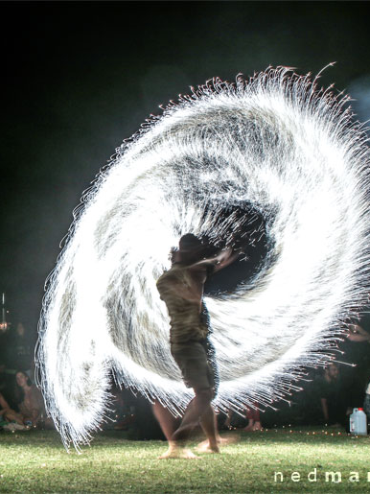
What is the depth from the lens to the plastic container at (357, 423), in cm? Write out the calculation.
Edges: (358, 407), (358, 435)
True size across the line of sight ≈ 38.2 cm
Size in the image = 435 − 407 = 28 px
Focal length ≈ 770 px
Depth = focal length × true size ÷ size in the image = 770 × 38.2 ÷ 28 = 1050.5 cm
